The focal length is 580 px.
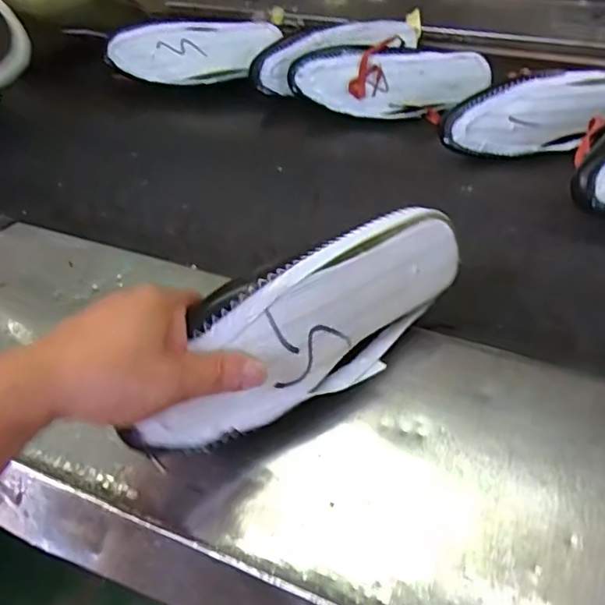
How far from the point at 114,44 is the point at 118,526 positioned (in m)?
0.786

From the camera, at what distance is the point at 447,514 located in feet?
1.168

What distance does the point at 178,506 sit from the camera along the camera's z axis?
37.1cm

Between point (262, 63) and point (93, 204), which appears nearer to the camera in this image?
point (93, 204)

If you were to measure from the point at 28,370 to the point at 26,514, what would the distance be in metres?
0.156

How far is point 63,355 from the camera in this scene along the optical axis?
0.968 feet

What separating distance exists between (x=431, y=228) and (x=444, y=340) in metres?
0.096

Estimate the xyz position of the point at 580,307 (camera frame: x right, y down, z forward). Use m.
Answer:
(0.251, 0.005, 0.522)

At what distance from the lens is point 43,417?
287mm

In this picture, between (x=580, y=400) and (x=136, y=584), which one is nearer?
(x=136, y=584)

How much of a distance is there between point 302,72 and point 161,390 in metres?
0.622

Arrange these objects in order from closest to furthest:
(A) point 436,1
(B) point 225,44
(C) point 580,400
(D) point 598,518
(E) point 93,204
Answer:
(D) point 598,518, (C) point 580,400, (E) point 93,204, (B) point 225,44, (A) point 436,1

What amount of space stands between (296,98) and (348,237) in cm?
52.4

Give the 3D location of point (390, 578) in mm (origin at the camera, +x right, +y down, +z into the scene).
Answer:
(50, 158, 331)

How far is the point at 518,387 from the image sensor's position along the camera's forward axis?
0.421 meters

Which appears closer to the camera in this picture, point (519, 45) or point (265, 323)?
point (265, 323)

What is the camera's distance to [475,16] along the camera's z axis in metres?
1.119

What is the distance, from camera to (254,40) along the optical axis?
2.959 ft

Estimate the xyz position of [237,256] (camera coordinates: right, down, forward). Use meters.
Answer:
(-0.070, -0.049, 0.620)

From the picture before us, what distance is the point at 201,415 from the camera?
0.352m

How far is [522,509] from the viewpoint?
1.168ft

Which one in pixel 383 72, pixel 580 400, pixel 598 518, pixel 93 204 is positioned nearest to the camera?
pixel 598 518

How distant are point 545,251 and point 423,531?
13.70 inches
